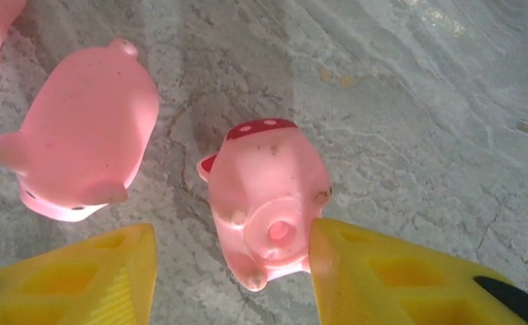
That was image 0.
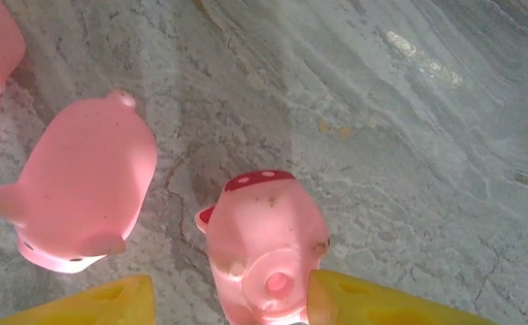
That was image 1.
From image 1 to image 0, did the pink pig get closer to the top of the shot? yes
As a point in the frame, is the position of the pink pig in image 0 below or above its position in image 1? above
